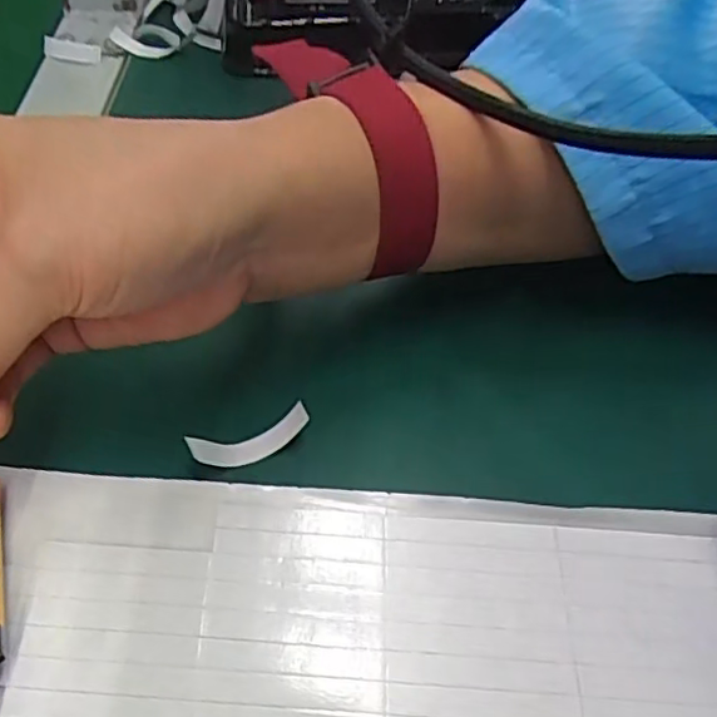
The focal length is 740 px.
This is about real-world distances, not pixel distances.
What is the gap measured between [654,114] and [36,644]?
0.224 m

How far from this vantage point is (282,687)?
0.598 ft

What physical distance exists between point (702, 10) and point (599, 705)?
20.7cm

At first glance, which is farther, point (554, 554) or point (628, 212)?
point (628, 212)

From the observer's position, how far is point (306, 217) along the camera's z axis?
0.205 meters

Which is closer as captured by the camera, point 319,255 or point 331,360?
point 319,255

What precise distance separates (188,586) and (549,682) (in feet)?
0.322

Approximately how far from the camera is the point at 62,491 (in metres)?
0.211

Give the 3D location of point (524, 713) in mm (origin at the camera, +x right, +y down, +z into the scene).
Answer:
(42, 90, 185)

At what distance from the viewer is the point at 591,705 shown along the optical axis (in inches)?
7.41

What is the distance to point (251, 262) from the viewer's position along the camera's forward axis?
8.09 inches

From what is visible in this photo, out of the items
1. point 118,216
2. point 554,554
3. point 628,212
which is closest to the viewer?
point 118,216

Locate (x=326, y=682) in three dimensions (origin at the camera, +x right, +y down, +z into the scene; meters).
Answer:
(-0.008, 0.083, 0.184)

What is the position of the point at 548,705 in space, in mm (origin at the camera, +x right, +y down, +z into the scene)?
(48, 88, 187)

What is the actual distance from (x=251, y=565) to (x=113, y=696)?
50 mm

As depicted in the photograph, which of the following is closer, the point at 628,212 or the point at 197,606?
the point at 197,606

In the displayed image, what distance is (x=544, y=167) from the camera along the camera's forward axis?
232 millimetres

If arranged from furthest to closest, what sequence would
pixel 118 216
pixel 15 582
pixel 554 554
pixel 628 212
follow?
1. pixel 628 212
2. pixel 554 554
3. pixel 15 582
4. pixel 118 216

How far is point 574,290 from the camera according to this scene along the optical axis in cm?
27.9

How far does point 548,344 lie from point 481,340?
2.3 centimetres

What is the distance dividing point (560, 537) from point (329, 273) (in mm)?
102

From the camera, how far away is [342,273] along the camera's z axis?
0.227 metres

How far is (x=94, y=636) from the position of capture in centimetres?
18.5
